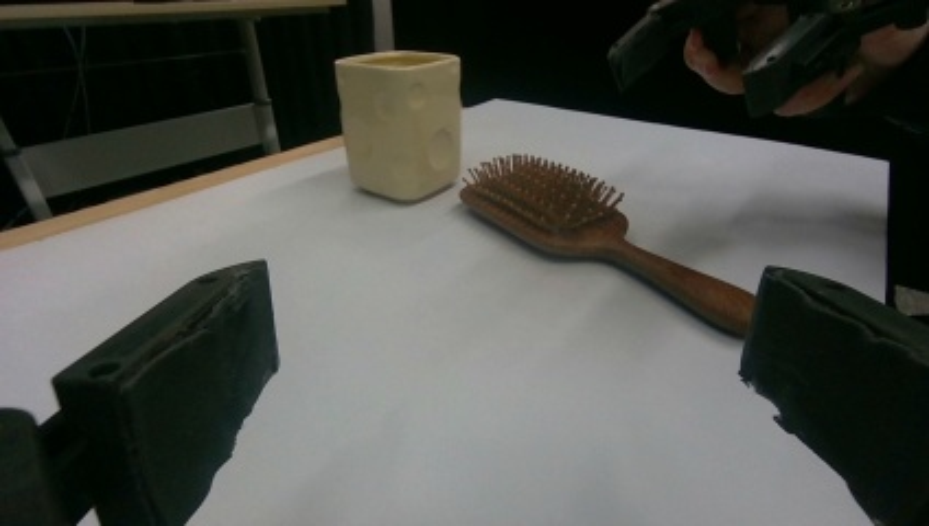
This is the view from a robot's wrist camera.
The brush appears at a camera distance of 34 cm.
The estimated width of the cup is 10 cm.
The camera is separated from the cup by 37 cm.
